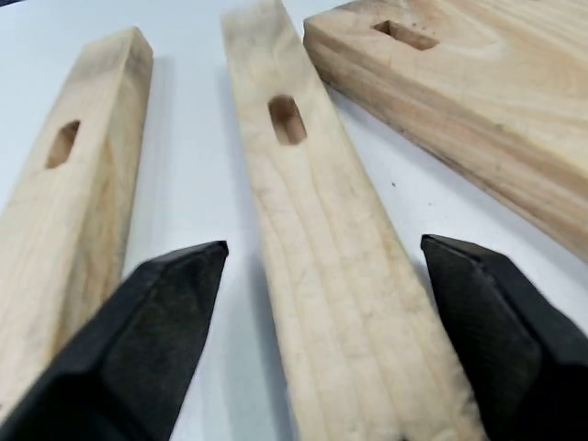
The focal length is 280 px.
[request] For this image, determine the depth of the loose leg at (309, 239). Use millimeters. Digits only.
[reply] 87
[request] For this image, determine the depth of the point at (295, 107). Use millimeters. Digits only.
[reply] 116
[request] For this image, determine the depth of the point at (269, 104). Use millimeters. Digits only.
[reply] 117
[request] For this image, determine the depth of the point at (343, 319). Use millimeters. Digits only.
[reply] 73
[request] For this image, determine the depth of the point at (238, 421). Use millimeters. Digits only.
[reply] 83
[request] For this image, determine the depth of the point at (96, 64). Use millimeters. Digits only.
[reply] 165
